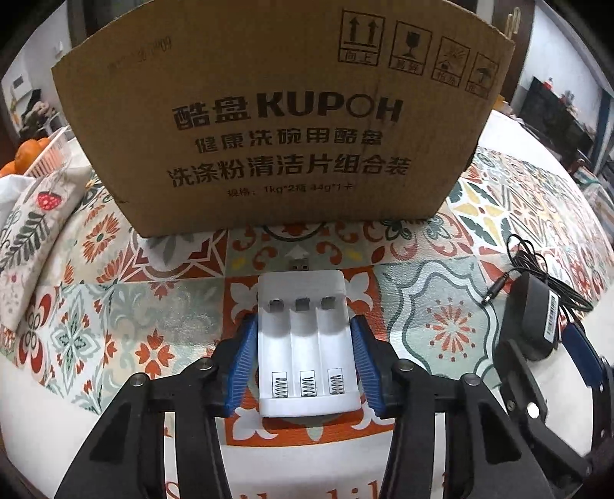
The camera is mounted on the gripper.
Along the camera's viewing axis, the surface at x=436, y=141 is 3.9 in out.
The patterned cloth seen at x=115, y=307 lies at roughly 4.9 in from the camera.
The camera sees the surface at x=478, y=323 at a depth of 4.8 in.
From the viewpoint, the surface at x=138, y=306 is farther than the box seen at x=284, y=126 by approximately 1.3 in.
